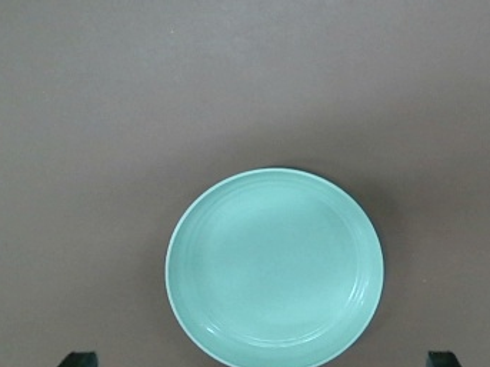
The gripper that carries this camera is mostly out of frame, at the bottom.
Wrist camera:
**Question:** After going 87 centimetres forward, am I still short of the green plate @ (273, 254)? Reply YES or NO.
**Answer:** NO.

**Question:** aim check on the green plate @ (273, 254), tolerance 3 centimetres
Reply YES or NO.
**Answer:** NO.

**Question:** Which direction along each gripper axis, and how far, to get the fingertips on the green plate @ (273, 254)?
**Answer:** 1.4 centimetres to the left, then 6.3 centimetres down, then 35.4 centimetres forward.

